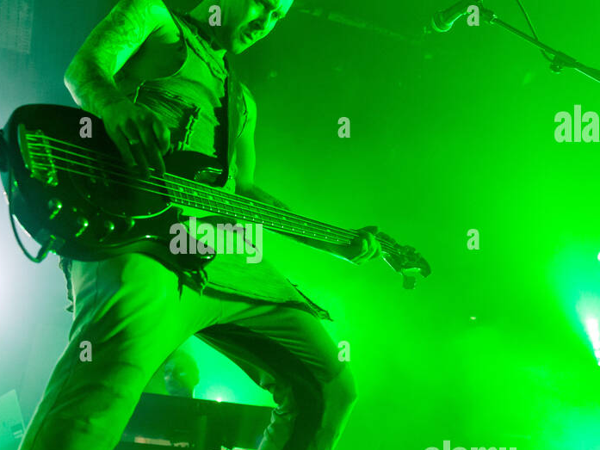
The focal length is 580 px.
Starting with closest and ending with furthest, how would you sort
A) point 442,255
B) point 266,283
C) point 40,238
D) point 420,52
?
point 40,238
point 266,283
point 420,52
point 442,255

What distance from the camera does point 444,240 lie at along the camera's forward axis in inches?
276

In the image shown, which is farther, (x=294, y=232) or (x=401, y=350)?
(x=401, y=350)

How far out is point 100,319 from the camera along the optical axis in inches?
56.5

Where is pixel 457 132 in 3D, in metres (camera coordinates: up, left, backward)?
(0.91, -1.56, -6.33)

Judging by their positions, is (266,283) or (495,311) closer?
(266,283)

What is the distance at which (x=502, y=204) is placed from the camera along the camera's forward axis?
267 inches

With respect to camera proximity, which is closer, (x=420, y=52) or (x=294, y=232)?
(x=294, y=232)

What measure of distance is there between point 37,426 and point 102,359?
0.22 m

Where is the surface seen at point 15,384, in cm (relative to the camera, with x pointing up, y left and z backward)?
(-192, 344, -647)

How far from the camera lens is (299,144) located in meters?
6.57

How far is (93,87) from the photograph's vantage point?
1646 mm

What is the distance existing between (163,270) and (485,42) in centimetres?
483

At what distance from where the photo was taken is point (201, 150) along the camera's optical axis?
6.74ft

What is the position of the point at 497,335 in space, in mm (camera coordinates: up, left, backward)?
(-1413, -2437, -7623)

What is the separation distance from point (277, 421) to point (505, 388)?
649 centimetres

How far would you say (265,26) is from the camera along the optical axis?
252 cm

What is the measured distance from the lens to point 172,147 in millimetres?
1967

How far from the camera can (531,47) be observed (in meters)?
5.61

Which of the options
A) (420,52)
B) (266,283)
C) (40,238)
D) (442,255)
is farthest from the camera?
(442,255)

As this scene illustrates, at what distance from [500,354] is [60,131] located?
7.19 m

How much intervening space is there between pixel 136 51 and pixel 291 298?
1067 millimetres

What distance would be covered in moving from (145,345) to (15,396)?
234 inches
